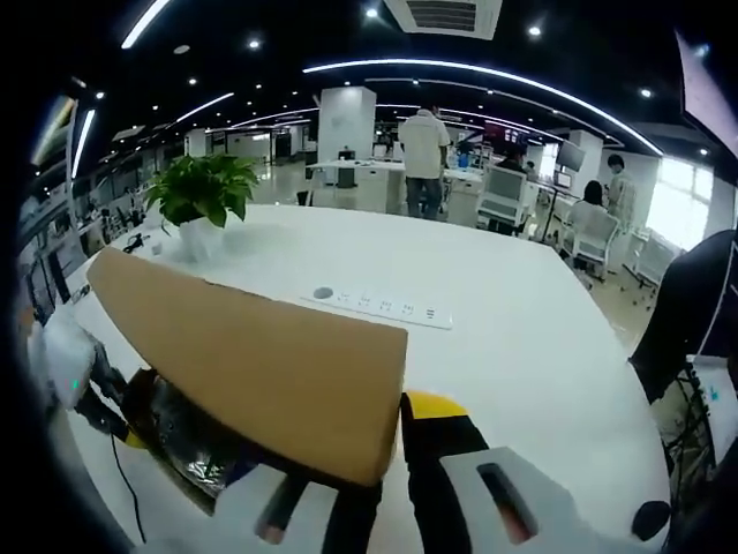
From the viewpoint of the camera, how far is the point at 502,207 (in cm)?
225.3

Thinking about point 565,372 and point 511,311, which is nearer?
point 565,372

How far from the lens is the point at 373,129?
16.806ft

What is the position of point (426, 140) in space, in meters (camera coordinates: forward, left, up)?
(2.148, -0.392, 1.436)

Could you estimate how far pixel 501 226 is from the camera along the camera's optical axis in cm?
264.0

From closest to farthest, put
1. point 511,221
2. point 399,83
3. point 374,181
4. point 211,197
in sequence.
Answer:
1. point 211,197
2. point 511,221
3. point 374,181
4. point 399,83

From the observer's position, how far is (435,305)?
470mm

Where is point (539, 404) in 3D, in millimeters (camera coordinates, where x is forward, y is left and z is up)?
(272, -222, -180)

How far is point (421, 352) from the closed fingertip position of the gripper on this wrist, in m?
0.25

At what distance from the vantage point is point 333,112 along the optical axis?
4.51m

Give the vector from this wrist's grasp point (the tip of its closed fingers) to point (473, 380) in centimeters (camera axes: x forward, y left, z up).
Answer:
(19.2, -11.4, -8.9)

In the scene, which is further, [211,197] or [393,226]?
[393,226]

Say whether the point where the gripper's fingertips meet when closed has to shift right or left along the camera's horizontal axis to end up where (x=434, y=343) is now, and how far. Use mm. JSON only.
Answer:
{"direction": "right", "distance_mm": 65}

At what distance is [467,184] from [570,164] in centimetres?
158.7

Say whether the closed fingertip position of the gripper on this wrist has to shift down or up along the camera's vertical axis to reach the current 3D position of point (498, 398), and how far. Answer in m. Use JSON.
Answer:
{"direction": "down", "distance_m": 0.110}

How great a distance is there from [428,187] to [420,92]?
4.12 metres

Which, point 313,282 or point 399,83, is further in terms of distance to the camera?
point 399,83

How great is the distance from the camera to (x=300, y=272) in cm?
54.0

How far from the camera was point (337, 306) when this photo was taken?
1.467ft

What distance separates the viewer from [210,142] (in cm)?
486.5

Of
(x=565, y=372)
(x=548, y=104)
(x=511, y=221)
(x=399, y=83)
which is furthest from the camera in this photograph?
(x=399, y=83)

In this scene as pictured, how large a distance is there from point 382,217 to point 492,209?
1823 mm

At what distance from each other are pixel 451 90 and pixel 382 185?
3.75 m

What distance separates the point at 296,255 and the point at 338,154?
5.27m

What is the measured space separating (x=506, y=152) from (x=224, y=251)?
2995 millimetres

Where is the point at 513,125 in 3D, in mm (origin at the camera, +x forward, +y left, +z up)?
(4899, -3406, 4225)

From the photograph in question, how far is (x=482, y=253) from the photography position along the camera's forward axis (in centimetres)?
71.6
